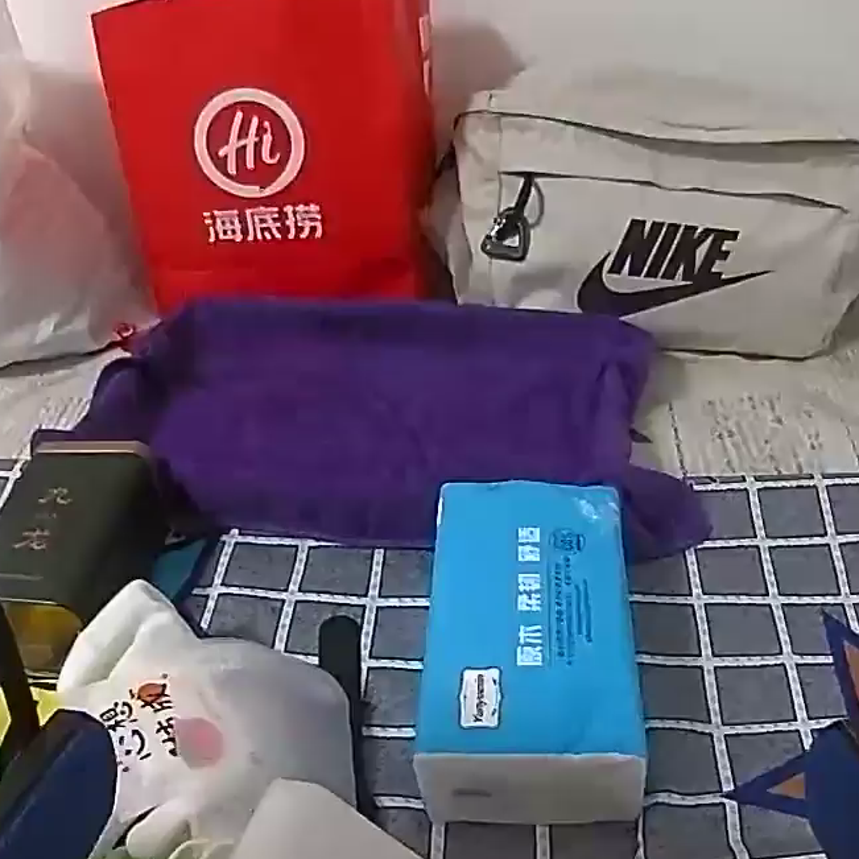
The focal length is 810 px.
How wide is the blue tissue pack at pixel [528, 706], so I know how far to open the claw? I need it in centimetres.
8.4 centimetres
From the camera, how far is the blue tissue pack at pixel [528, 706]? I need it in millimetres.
297 millimetres
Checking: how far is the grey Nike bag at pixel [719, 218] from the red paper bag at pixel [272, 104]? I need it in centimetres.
32.8 centimetres
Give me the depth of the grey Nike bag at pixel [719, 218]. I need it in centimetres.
54.1 centimetres
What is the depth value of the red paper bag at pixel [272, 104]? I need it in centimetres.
51.6 centimetres
